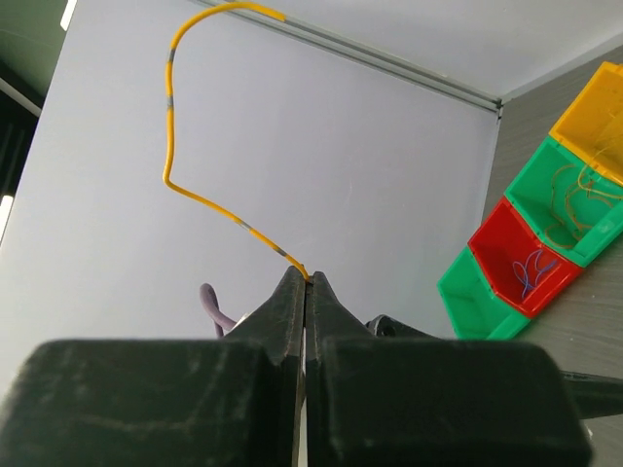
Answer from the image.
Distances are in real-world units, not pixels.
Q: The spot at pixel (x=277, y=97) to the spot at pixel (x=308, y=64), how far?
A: Roughly 10 centimetres
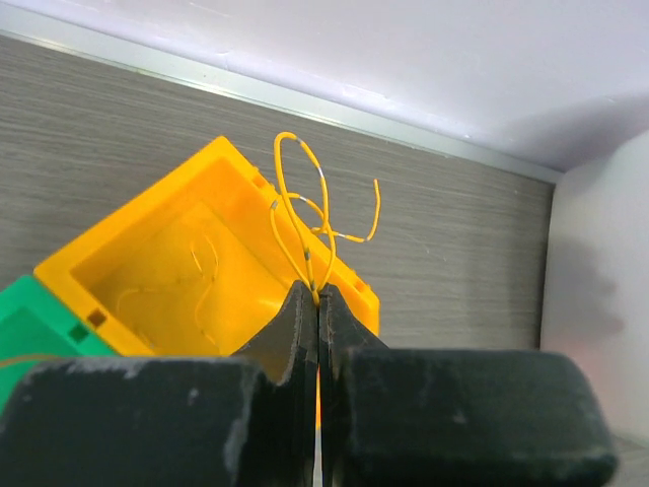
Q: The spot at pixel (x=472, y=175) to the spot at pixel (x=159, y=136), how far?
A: Roughly 32 centimetres
